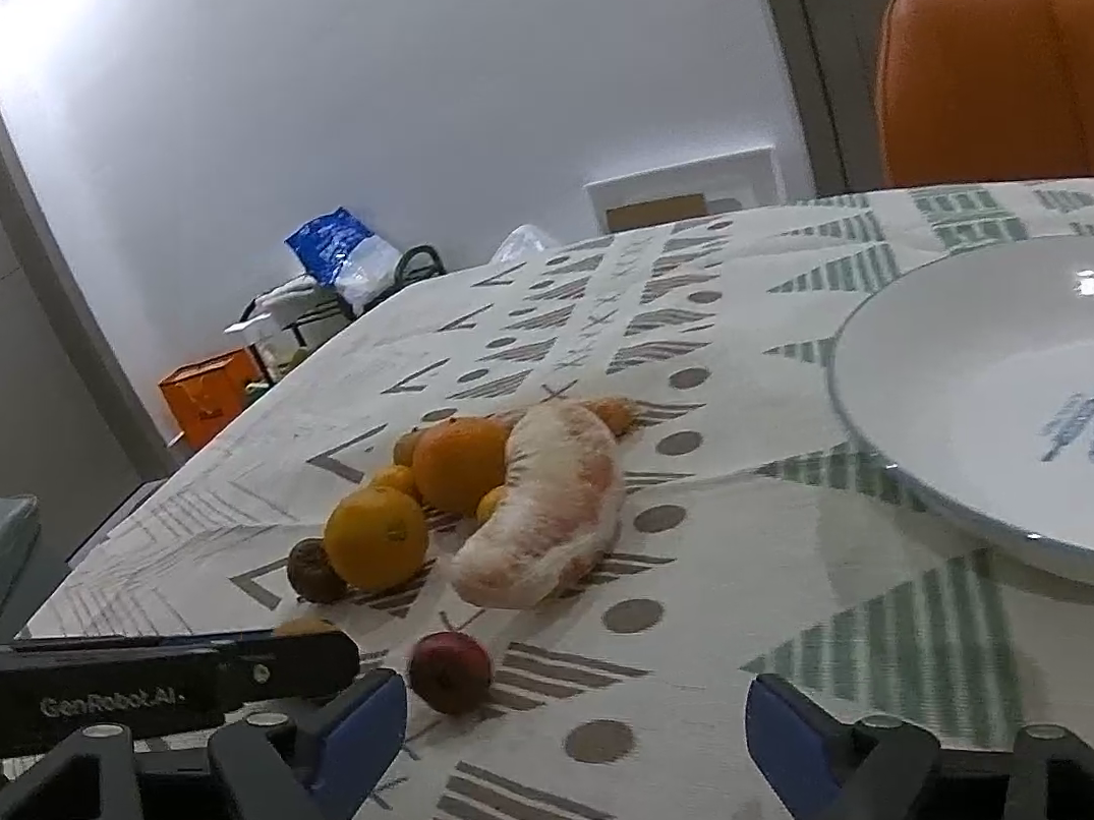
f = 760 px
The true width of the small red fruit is 2.4cm.
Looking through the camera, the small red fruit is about 20.5cm away.
